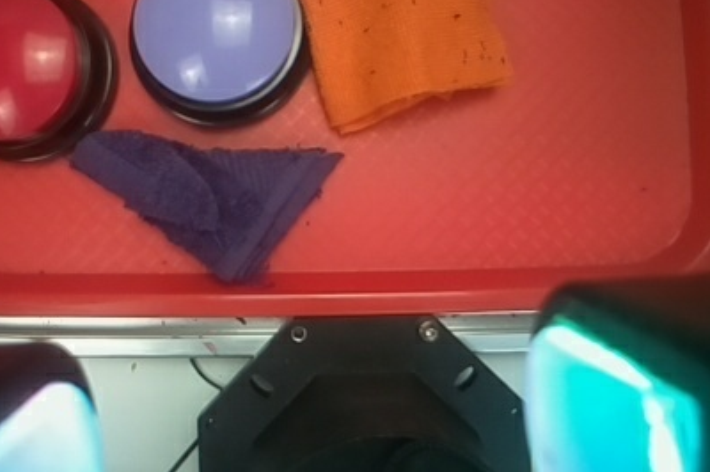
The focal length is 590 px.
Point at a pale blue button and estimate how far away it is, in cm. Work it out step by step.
Location: (219, 32)
Edges: (132, 33), (302, 33)
Apparent size = 302 - 132 = 170 px
True size ~ 7.8 cm
Distance from the camera = focal length * true size / apparent size = 590 * 7.8 / 170 = 27.1 cm
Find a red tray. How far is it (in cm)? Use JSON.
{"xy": [662, 215], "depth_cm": 29.6}
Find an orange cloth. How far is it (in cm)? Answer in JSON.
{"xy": [391, 29], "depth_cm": 26.3}
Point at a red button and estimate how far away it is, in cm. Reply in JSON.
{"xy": [18, 68], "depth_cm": 25.7}
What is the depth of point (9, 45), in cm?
25.6
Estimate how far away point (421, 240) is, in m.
0.29
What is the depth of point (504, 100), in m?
0.30
